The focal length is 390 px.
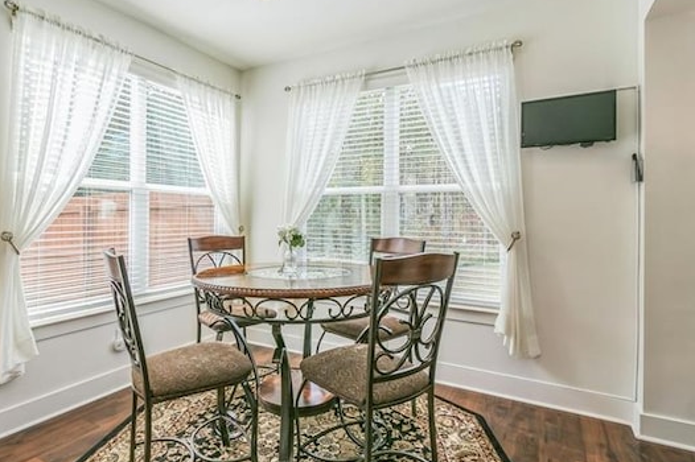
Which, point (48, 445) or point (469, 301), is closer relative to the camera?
point (48, 445)

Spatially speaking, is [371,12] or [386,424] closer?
[386,424]

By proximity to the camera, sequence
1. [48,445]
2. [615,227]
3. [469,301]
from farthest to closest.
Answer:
[469,301], [615,227], [48,445]

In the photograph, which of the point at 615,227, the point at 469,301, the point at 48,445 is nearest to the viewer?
the point at 48,445

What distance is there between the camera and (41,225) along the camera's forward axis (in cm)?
216

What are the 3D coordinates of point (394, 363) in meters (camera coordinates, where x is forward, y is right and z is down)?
(1.79, 0.21, 0.60)

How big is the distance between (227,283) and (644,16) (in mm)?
2621

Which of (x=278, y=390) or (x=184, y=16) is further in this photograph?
(x=184, y=16)

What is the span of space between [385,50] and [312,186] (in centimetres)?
124

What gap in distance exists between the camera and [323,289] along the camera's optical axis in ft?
5.57

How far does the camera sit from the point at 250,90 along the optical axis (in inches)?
146

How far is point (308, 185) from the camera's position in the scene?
331cm

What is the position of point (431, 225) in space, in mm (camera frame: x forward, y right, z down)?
(2955, 633, -49)

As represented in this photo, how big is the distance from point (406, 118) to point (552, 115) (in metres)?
1.02

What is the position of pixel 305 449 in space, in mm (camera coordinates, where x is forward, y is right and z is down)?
(2008, -215, 1115)

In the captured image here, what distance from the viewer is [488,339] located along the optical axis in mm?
2747

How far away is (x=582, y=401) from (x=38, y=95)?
146 inches

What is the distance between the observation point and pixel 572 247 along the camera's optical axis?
2.49 metres

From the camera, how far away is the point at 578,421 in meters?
2.37

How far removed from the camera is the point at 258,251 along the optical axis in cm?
371

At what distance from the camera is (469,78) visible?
2.67 meters

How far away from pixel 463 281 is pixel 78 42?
3.00 meters

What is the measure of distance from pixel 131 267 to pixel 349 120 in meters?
2.03
